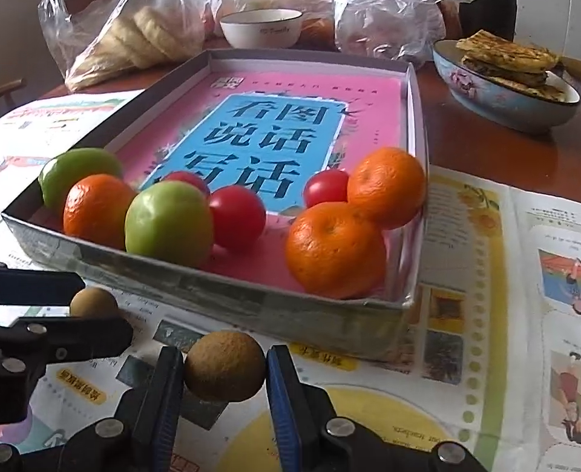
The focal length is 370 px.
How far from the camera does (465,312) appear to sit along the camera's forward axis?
6.73 inches

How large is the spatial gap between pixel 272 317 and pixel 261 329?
0.015m

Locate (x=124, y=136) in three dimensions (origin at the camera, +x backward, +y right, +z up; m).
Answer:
(-0.276, -0.133, 0.084)

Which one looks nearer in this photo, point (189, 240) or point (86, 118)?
point (189, 240)

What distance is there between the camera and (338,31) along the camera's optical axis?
425mm

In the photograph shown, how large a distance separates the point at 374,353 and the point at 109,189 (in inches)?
5.70

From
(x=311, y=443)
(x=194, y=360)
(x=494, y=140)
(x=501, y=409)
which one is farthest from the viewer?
(x=494, y=140)

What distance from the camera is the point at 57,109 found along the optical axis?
15.84 inches

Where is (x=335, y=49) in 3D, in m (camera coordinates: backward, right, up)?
(-0.501, 0.076, 0.276)

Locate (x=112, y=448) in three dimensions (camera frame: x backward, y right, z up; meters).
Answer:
(-0.062, -0.036, -0.045)

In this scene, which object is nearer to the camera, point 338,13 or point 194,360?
point 194,360

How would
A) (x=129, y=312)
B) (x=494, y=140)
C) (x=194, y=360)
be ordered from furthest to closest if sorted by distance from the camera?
(x=494, y=140), (x=129, y=312), (x=194, y=360)

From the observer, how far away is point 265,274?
0.176 meters

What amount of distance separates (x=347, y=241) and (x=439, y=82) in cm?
36.2

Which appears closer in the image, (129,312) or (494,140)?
(129,312)

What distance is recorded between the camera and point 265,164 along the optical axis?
24.6 cm

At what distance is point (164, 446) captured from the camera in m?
0.073

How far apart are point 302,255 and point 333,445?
0.282 ft

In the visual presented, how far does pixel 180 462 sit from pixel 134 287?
0.284 ft

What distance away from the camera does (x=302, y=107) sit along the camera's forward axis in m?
0.317

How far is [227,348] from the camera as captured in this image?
0.370 ft

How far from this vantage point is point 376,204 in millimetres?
159

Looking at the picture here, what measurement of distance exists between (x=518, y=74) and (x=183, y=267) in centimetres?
38.1
